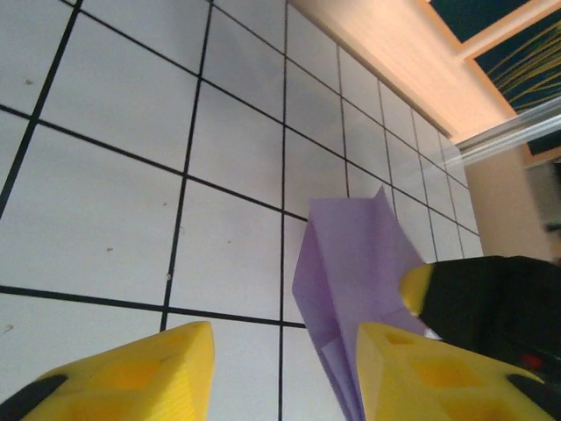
Quick one: point (475, 226) or point (344, 286), which is farther out from the camera? -> Point (475, 226)
Check: point (98, 86) nearer than 48cm to camera? Answer yes or no. -> Yes
how far behind point (135, 78), depth-wise, is point (410, 66)? -> 31.6cm
How far from point (127, 339) is point (135, 78)? -> 18.8cm
Along the viewing direction, how far away is point (127, 339)? -> 20.4cm
is the camera less than 50cm away from point (153, 249)
Answer yes or no. -> Yes
Please determine how far apart point (410, 66) and point (344, 286) are. -> 48.0cm
